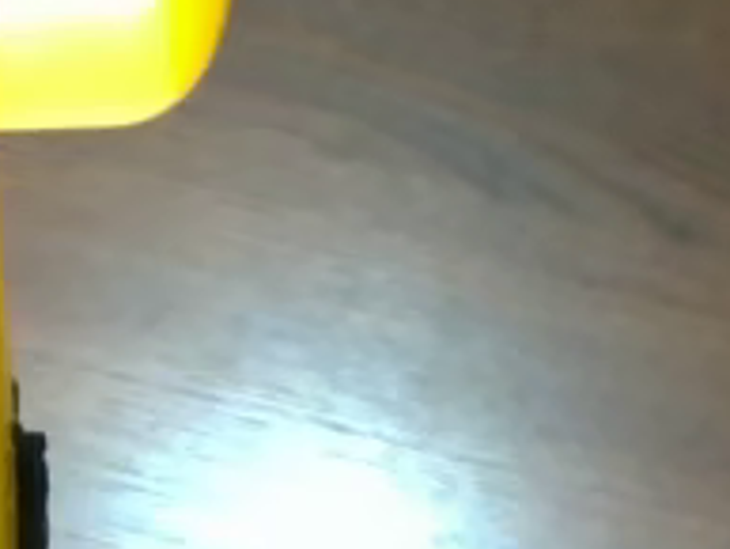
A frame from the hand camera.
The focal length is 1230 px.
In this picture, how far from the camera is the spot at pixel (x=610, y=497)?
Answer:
14.7 inches
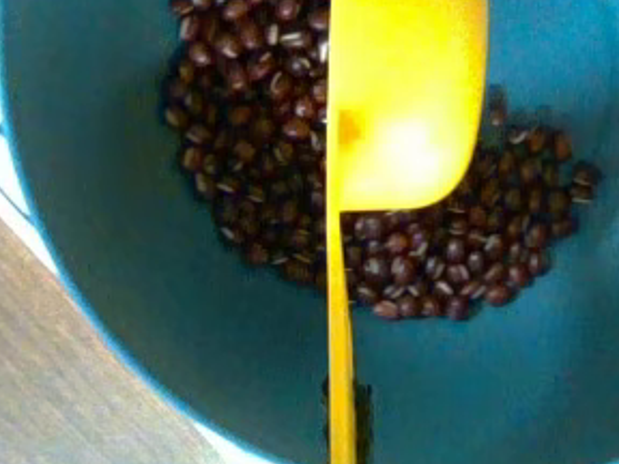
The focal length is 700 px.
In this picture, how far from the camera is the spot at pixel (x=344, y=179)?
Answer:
5.2 inches
